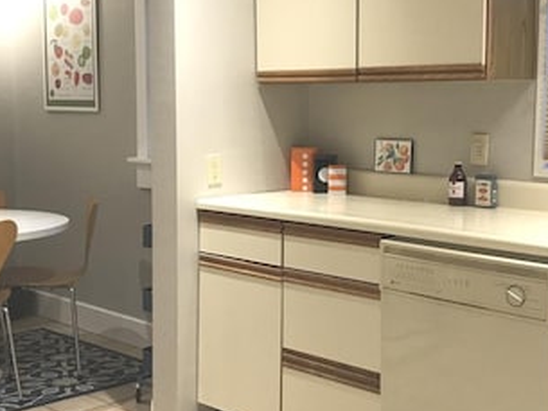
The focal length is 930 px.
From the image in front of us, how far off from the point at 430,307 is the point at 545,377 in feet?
1.36

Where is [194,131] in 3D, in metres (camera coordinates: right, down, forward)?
(-0.30, -0.28, 3.52)

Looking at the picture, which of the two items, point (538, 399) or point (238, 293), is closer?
point (538, 399)

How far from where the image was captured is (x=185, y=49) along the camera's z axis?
3.46 meters

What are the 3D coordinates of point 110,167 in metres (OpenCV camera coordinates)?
(-0.87, -0.20, 5.04)

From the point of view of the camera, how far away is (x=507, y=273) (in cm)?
255

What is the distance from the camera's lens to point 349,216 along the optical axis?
3.06 metres

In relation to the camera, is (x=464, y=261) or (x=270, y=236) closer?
(x=464, y=261)

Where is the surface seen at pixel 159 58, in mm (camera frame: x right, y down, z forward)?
(-426, -548, 3481)

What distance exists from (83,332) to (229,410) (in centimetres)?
188

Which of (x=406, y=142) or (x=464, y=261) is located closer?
(x=464, y=261)

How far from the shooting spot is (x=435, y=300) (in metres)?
2.76

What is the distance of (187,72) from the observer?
347 centimetres

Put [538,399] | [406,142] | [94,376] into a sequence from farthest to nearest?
[94,376]
[406,142]
[538,399]

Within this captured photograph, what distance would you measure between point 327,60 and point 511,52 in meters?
0.71

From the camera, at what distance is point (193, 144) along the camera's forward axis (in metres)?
3.52

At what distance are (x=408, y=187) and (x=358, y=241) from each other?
2.12ft

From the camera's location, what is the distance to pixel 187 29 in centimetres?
346

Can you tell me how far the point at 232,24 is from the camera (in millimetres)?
3617

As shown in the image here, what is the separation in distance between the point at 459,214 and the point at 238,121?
3.31 ft

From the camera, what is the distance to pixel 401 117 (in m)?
3.62

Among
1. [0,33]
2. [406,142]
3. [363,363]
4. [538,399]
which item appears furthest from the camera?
[0,33]

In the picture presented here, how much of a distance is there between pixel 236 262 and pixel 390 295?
0.74 m
